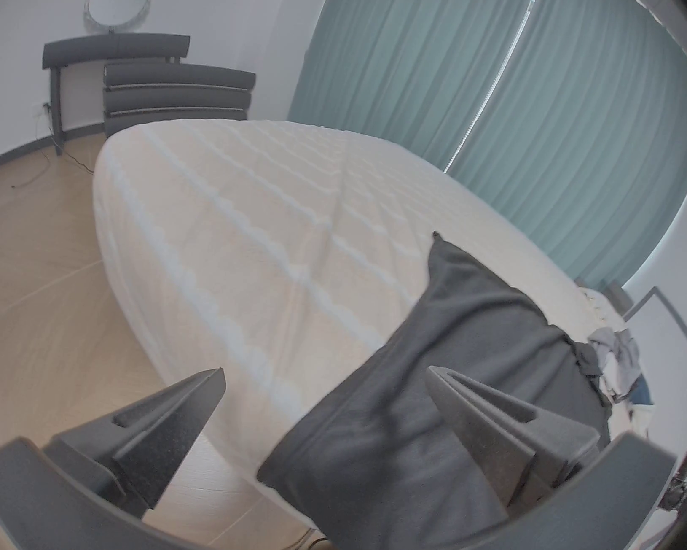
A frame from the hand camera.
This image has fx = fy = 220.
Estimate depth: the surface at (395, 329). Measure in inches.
The depth is 7.2 inches.
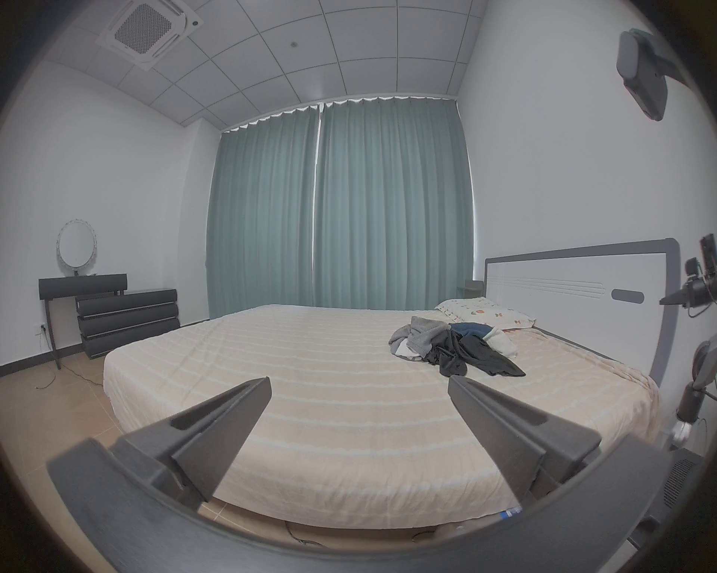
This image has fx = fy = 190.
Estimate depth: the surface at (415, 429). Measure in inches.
The depth is 13.3 inches.
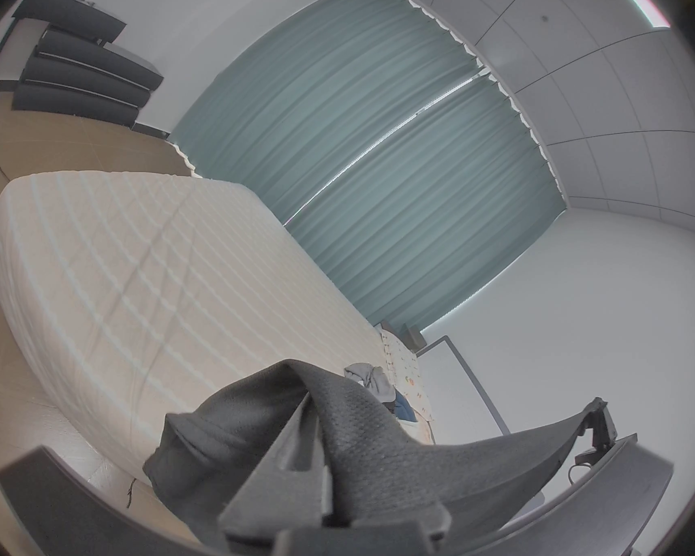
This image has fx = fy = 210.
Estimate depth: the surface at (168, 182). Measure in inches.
The depth is 23.6 inches.
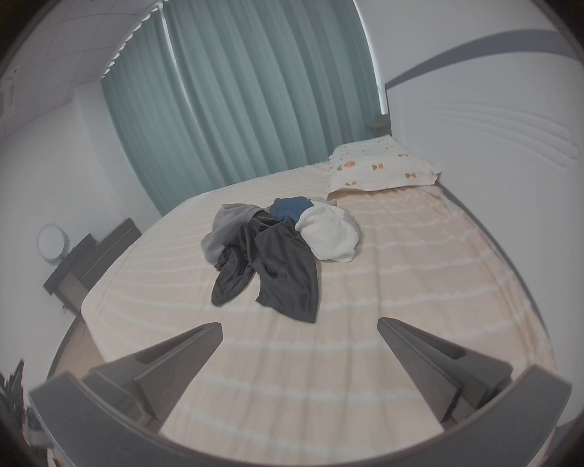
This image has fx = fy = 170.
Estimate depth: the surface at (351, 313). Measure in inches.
The depth is 10.6 inches.
